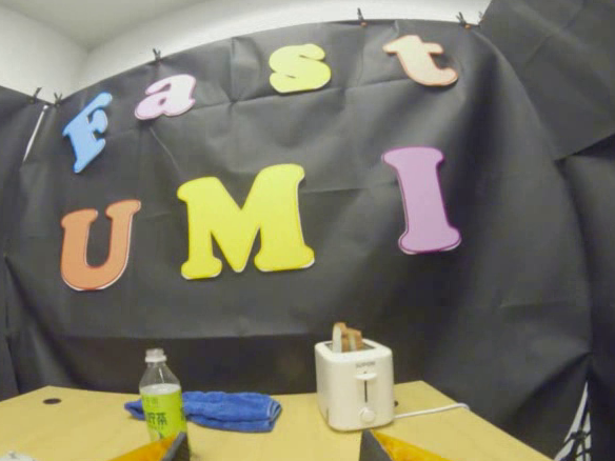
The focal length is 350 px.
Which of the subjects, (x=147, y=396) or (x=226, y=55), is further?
(x=226, y=55)

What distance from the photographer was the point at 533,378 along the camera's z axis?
0.629 metres

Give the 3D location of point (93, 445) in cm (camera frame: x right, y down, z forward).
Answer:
(-38.6, 42.4, 39.8)

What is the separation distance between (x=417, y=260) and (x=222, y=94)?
2.752ft

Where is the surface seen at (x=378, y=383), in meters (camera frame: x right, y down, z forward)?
(0.127, 0.287, 0.510)

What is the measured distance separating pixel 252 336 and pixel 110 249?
53.6cm

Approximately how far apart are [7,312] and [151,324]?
694 mm

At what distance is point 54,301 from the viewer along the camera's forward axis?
0.860 metres

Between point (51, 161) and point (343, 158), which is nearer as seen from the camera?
point (343, 158)

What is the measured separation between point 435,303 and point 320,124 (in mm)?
625

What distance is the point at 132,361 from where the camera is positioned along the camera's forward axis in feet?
2.572

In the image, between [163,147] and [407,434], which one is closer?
[407,434]

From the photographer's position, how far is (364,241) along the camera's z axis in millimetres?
795

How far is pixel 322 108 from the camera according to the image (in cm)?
95.3

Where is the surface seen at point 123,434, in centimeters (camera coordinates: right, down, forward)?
(-35.5, 43.5, 47.0)

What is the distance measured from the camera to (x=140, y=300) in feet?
2.737

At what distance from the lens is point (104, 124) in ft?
3.536

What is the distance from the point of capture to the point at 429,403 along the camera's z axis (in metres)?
0.582

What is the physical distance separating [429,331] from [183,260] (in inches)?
26.01

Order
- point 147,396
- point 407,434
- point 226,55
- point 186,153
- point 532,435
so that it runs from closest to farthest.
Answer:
point 147,396, point 407,434, point 532,435, point 186,153, point 226,55

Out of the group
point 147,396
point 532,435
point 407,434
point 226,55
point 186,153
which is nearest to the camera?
point 147,396

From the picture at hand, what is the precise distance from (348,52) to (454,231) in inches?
30.45

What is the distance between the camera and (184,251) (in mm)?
869
